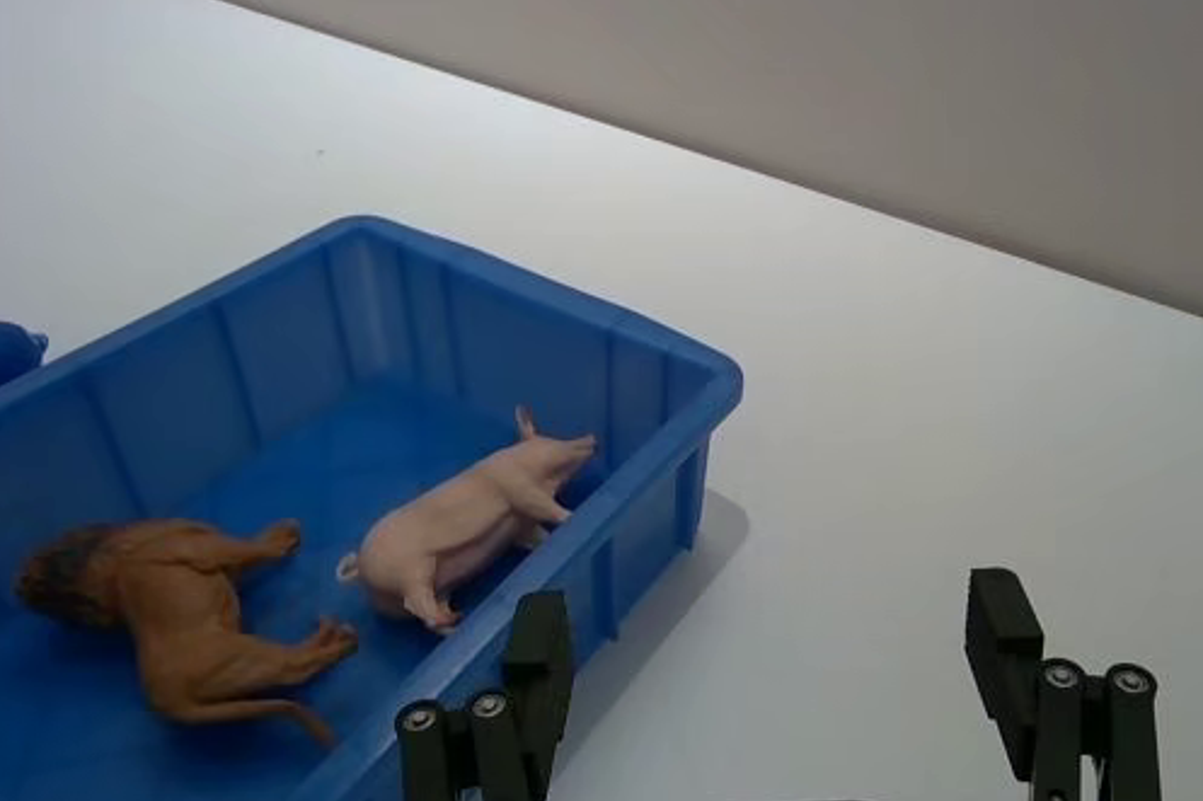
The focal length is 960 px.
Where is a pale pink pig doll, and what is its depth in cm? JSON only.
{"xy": [441, 538], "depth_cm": 30.0}
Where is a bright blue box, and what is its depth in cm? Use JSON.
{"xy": [354, 364], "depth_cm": 38.6}
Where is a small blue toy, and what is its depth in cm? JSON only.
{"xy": [15, 344], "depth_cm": 34.1}
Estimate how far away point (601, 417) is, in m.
0.35
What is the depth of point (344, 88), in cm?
62.8
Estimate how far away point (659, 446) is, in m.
0.28
